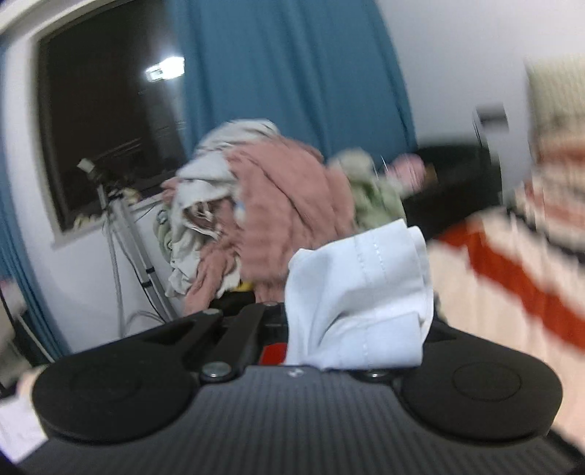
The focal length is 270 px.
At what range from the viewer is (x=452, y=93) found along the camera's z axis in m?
1.286

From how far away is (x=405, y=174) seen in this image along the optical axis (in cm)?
126.9

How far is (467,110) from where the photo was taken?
4.054 feet

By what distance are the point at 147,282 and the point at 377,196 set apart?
1.116 m

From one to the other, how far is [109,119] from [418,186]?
1703mm

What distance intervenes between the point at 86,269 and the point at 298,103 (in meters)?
1.569

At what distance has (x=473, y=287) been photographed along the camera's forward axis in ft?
1.138

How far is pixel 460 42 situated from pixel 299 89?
1017mm

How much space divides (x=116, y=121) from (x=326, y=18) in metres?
1.468

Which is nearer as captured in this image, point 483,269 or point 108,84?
point 483,269

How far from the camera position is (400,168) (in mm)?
1335

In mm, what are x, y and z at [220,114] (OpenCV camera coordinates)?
(-396, -576, 1302)

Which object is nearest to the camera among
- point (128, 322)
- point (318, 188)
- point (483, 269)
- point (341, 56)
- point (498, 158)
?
point (483, 269)

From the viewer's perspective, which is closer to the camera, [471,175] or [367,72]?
[471,175]

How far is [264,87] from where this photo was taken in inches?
53.91

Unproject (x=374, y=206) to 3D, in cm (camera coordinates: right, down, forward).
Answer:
(33.0, -7.5, 111.2)

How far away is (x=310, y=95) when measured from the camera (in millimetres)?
1444

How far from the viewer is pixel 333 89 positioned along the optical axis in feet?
4.859

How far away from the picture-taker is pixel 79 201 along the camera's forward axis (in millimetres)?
1248

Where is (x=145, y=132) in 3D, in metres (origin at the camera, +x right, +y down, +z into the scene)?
(-0.884, -0.538, 1.355)

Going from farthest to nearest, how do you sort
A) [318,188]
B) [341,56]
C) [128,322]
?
[341,56] > [128,322] > [318,188]

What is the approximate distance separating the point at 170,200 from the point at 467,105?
163.4 centimetres

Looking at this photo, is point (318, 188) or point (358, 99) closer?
point (318, 188)
